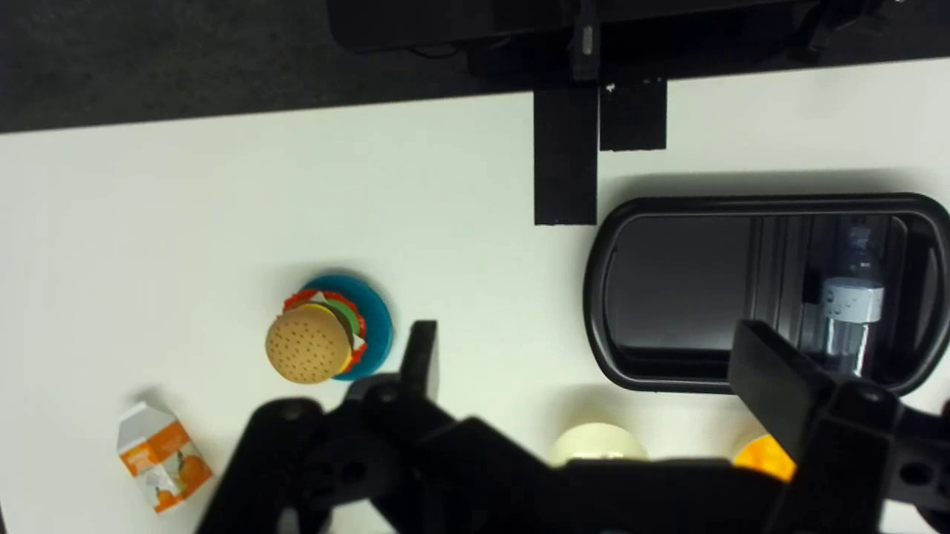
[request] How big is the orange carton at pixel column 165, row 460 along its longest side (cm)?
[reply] About 11.1 centimetres.
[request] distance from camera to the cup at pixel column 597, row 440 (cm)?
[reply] About 46.1 centimetres.
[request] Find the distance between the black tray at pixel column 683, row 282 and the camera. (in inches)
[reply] About 17.2 inches.
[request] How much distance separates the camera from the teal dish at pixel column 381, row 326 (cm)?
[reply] About 48.3 centimetres.
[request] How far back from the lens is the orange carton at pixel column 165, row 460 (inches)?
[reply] About 20.5 inches.
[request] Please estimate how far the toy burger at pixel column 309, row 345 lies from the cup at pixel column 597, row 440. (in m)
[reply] About 0.252 metres.
